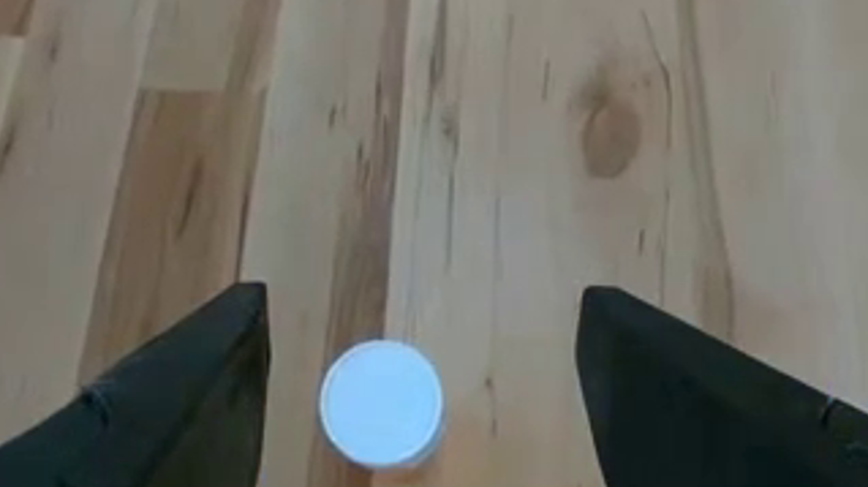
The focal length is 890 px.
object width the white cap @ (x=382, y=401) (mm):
26
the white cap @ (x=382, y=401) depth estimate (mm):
185
